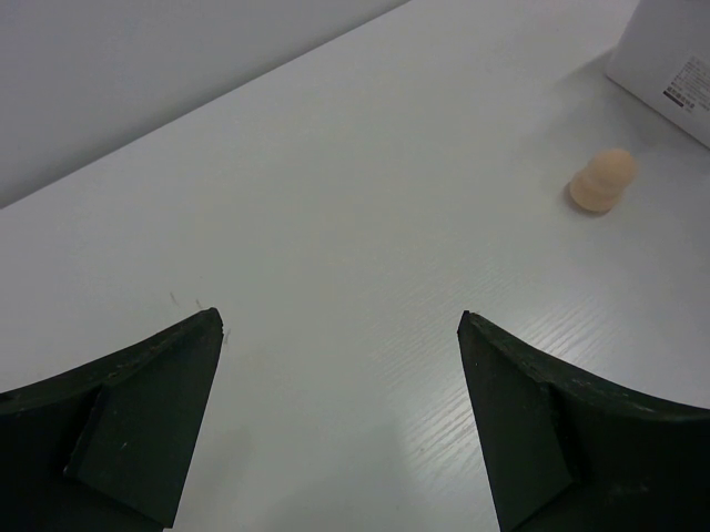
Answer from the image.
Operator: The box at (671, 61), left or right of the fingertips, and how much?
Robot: Right: 281 mm
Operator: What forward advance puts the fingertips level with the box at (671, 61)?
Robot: 293 mm
